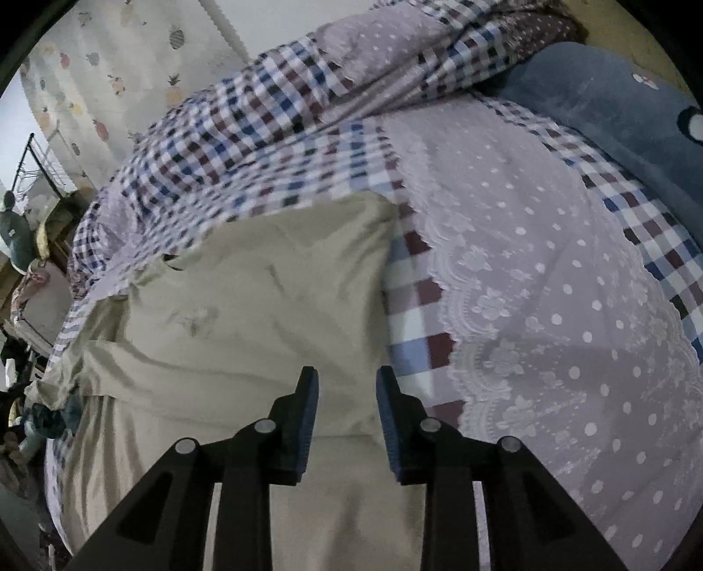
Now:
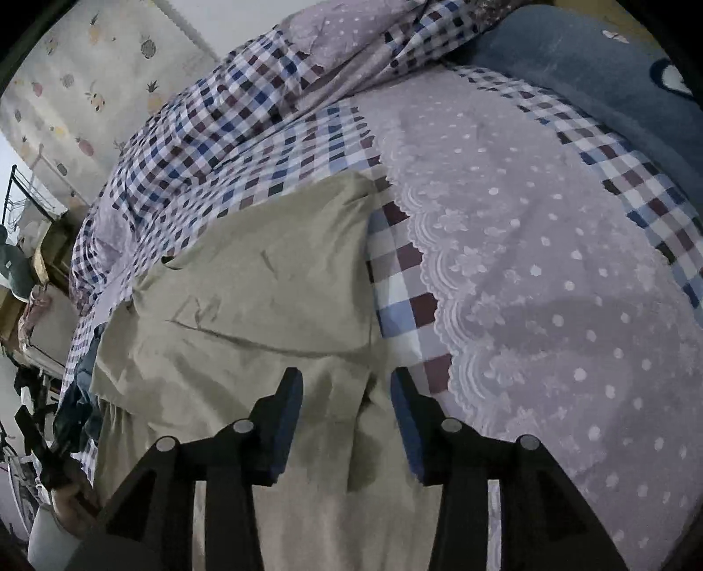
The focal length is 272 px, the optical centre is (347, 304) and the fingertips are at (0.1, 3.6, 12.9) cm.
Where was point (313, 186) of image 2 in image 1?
[331, 203]
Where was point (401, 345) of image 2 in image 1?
[413, 384]
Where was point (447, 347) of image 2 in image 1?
[461, 393]
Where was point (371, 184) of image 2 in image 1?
[393, 208]
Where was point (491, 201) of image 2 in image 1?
[517, 241]
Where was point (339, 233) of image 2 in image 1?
[356, 258]
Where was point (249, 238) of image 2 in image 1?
[257, 249]
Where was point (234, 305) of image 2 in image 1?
[234, 317]
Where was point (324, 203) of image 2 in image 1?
[341, 222]
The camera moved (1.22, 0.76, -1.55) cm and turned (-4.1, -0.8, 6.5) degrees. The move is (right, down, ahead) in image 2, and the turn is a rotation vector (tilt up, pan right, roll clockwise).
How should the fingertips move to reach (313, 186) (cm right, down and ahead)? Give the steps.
Same point in image 1: (331, 203)
Lens distortion: small
With the camera's turn undone = (331, 203) rotated by (4.1, 0.8, -6.5) degrees = (322, 183)
Parallax in x = 322 - 313 = 9 px, too small to triangulate
Estimated depth ≈ 27.6 cm
Right of the camera ≈ -3.7 cm
Down from the camera ≈ -12.9 cm
From the fingertips = (right, down, depth) - fingertips = (-3.7, -12.9, 27.6) - (0.1, 3.6, 12.9) = (-3.8, -16.5, 14.7) cm
Between the fingers? no
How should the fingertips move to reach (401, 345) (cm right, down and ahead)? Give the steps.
Same point in image 1: (413, 384)
Lens distortion: too large to triangulate
Estimated depth ≈ 18.6 cm
Right of the camera = (x - centre x) × depth / focal length = (401 - 347) × 18.6 / 272 = 3.7 cm
Down from the camera = (y - centre y) × depth / focal length = (345 - 304) × 18.6 / 272 = 2.8 cm
From the fingertips = (right, down, depth) - fingertips = (3.7, 2.8, 18.6) - (0.1, 3.6, 12.9) = (3.6, -0.8, 5.7) cm
Between the fingers? no
